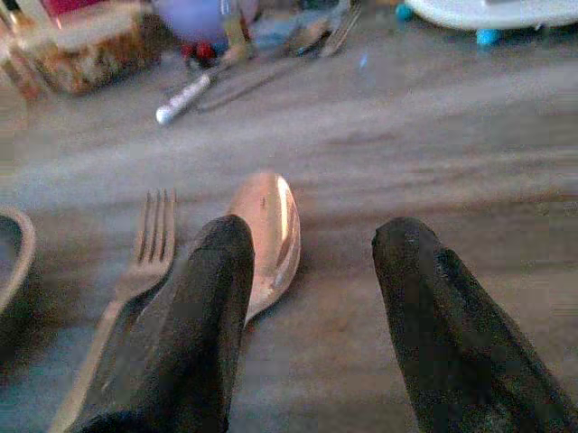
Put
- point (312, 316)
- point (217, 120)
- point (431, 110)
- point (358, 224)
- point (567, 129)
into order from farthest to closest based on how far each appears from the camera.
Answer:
point (217, 120) > point (431, 110) > point (567, 129) > point (358, 224) > point (312, 316)

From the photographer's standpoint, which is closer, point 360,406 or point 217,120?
point 360,406

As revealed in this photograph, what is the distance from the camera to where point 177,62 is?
16.71 inches

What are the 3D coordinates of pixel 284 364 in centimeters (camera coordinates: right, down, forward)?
(-0.1, 4.9, 11.8)

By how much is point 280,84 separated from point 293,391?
0.852 feet

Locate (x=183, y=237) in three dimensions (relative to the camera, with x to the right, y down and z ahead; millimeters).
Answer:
(-52, 12, 178)

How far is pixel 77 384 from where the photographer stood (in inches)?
4.81

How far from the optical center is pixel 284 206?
149 mm

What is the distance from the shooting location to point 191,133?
274mm

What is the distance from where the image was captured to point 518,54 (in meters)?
0.260

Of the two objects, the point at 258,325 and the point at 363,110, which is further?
the point at 363,110

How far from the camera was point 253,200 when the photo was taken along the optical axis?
155 mm

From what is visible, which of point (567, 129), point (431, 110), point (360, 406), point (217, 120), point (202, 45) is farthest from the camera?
point (202, 45)

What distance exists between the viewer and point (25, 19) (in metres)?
0.405

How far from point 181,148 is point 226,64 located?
0.542 feet

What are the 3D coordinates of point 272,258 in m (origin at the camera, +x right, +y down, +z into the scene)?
(-0.006, 0.017, 0.137)

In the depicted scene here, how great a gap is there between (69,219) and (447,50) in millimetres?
305

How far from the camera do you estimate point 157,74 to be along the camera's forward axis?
40.9 centimetres

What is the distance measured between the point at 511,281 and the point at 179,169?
191mm

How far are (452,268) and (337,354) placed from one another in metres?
0.058

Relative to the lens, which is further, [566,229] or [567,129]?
[567,129]

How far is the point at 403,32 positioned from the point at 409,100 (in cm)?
14.7

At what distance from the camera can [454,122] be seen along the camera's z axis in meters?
0.210
